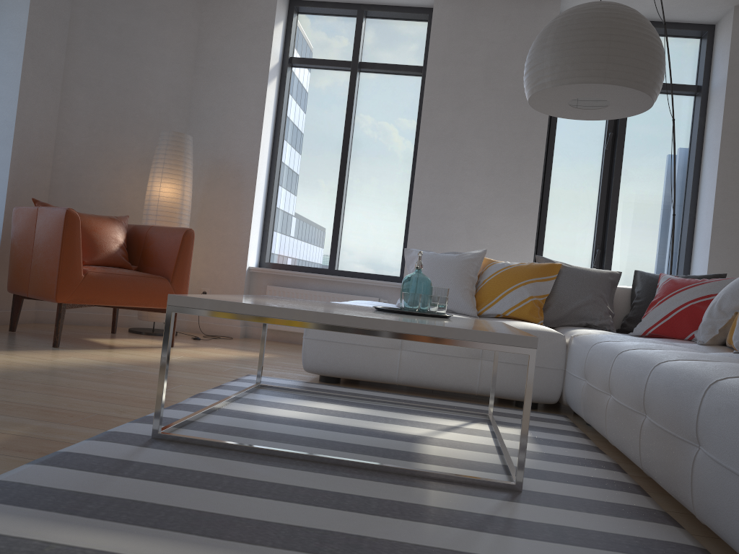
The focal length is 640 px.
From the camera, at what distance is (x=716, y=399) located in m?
1.49

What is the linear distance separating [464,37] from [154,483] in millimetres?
4542

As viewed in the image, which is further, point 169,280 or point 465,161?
point 465,161

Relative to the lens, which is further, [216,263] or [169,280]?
[216,263]

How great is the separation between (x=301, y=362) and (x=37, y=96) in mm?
2663

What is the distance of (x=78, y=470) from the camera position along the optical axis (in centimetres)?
155

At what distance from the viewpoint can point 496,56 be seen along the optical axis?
5.12 meters

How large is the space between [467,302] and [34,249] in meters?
2.60

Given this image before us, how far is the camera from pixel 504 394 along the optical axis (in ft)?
10.6

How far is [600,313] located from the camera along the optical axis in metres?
3.80

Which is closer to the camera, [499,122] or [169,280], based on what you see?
[169,280]

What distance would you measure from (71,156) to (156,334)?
4.92ft

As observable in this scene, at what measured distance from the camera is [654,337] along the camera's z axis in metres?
3.59

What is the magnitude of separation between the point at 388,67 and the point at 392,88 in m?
0.18

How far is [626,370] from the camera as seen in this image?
2194mm

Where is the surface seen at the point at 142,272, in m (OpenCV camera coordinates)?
(-1.53, -0.03, 4.32)

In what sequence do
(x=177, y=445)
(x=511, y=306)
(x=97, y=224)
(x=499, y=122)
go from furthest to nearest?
(x=499, y=122) > (x=97, y=224) > (x=511, y=306) > (x=177, y=445)

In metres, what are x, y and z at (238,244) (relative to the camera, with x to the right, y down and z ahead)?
(-1.09, -0.27, 5.31)

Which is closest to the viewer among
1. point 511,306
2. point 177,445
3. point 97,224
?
point 177,445

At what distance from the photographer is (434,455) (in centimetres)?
208

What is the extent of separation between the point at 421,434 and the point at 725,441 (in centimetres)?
116

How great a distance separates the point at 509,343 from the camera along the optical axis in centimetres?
180

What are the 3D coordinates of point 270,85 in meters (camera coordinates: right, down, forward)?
(-0.84, -1.61, 5.39)
